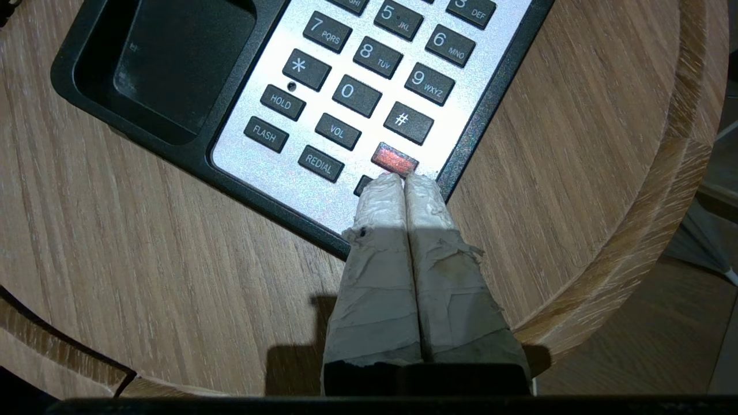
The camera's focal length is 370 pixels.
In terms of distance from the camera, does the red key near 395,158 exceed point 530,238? No
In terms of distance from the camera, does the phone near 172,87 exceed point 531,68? No
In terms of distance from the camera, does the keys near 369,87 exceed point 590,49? No
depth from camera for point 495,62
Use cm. 12.6
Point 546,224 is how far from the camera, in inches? 6.2
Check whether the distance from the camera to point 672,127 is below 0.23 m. Yes
